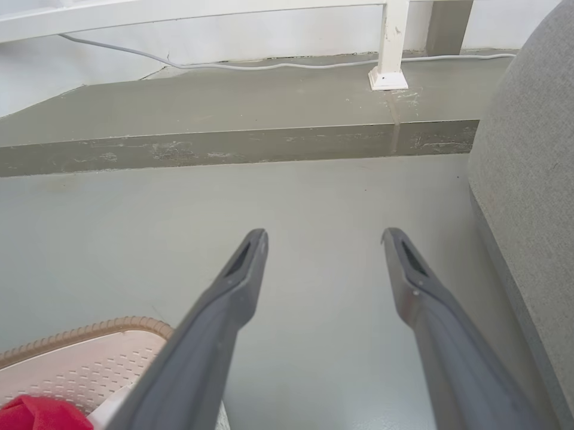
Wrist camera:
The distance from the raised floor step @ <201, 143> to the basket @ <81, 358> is 0.395 meters.
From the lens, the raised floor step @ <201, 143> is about 0.562 meters away.
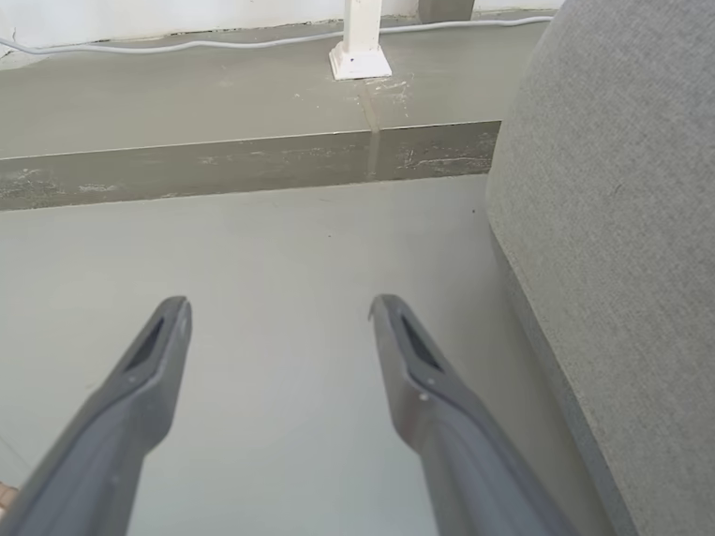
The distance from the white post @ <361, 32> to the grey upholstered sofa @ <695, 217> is 0.475 meters.
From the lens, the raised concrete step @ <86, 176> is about 0.494 meters away.
